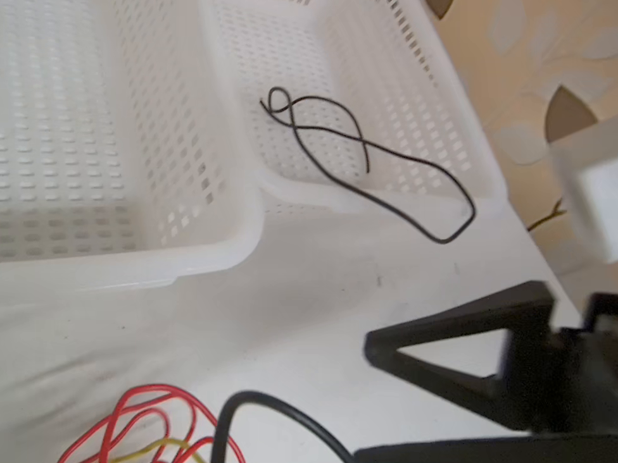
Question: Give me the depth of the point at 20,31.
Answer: 30.7 centimeters

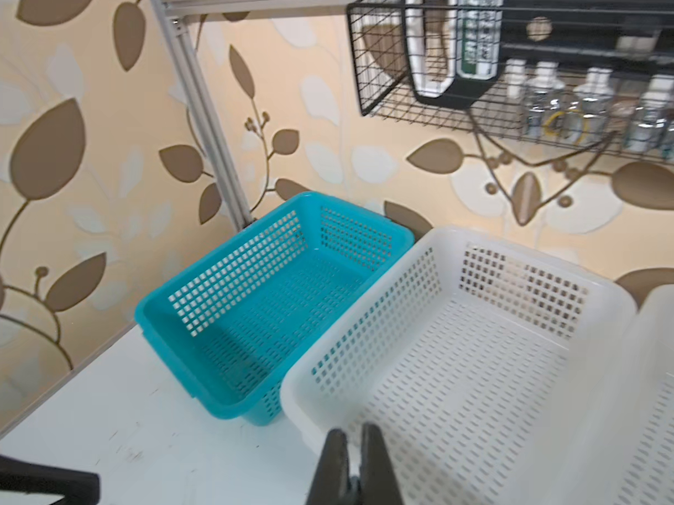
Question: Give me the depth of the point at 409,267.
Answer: 51.7 centimeters

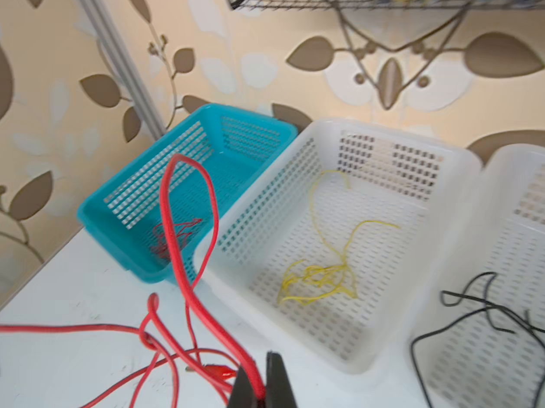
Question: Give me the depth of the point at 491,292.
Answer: 38.5 centimeters

